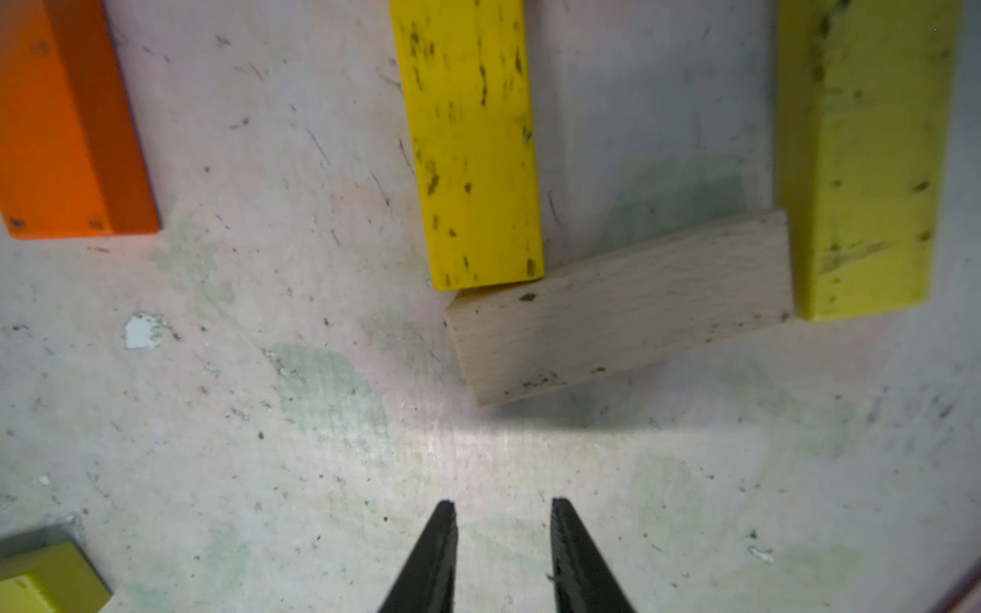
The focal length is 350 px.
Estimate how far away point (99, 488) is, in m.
0.13
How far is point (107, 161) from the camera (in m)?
0.09
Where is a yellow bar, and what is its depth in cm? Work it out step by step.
Pixel: (458, 39)
Endpoints: (413, 145), (533, 132)
Size in pixels = sqrt((533 - 413)^2 + (145 - 132)^2) = 121 px
Physical size: about 2.9 cm
Depth = focal length * physical size / size in pixels = 350 * 2.9 / 121 = 8.4 cm
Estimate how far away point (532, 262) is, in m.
0.09
